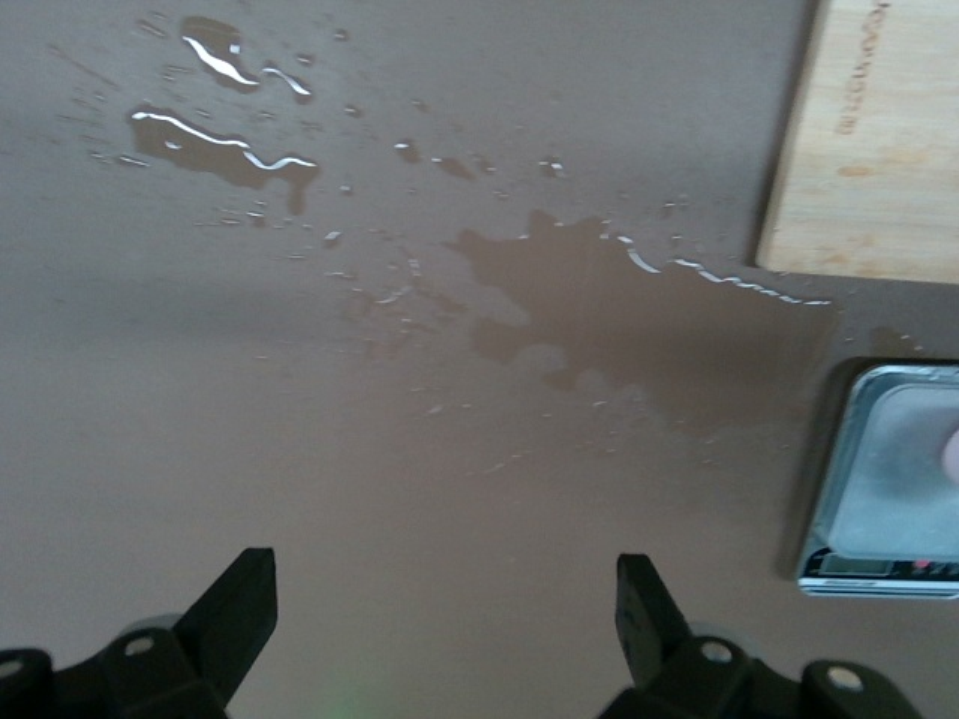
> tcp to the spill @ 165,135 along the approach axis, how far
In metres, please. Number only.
0.212
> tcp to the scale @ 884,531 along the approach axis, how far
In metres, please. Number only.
0.256
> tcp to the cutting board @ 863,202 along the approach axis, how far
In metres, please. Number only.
0.209
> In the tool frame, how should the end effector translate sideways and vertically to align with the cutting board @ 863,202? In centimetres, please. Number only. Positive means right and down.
24.7, -14.6
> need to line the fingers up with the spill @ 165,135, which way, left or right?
left
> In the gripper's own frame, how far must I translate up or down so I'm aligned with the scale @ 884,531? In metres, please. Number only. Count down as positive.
0.083
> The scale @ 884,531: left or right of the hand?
right
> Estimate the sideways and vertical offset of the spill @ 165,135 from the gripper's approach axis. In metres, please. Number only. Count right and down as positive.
-0.189, -0.188
